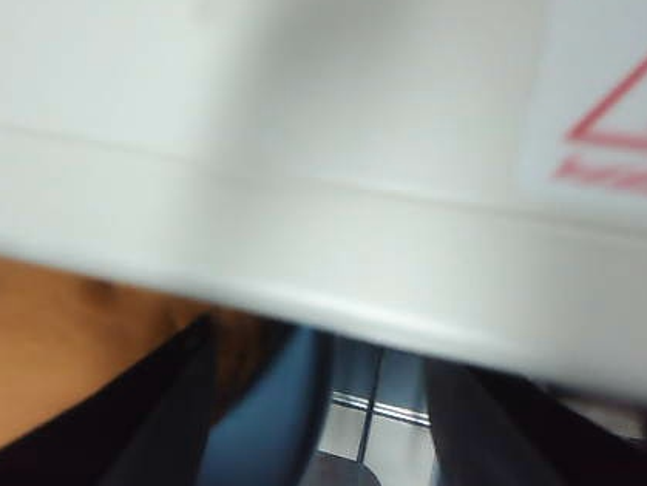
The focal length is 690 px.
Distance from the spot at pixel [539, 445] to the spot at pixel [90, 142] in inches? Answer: 2.5
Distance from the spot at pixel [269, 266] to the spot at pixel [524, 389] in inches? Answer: 2.1
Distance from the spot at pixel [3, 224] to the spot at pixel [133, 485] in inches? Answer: 1.5
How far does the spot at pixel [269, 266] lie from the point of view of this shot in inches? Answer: 2.5
